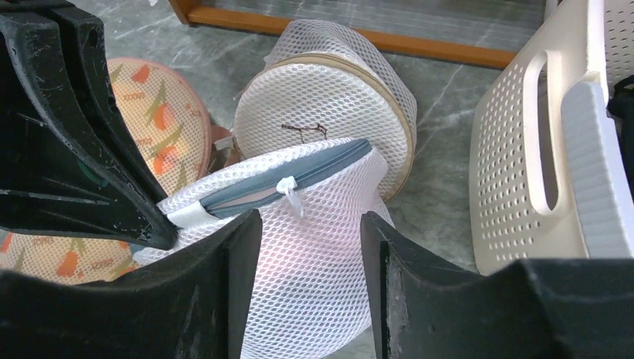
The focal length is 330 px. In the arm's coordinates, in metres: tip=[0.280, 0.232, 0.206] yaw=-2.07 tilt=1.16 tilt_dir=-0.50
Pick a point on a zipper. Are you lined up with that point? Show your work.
Zipper: pixel (299, 174)
Where the gripper would land if lowered vertically: (312, 230)
Error right in the image ≈ -0.007 m
Error up in the image ≈ 0.026 m
Image right, in the arm's axes = (cos(yaw), sin(yaw)) = (cos(-2.07), sin(-2.07)) = (-0.479, -0.878)
Image up, in the arm's axes = (-sin(yaw), cos(yaw)) = (0.878, -0.479)
Move = error right × image right + error up × image up = -0.007 × (-0.479, -0.878) + 0.026 × (0.878, -0.479) = (0.026, -0.006) m
Goal = tip + move = (0.280, 0.232) + (0.026, -0.006) = (0.306, 0.226) m
Length of the move = √(0.026² + (-0.006)²) = 0.027 m
Lined up (within 0.02 m)? 0.027 ≥ 0.02, so no
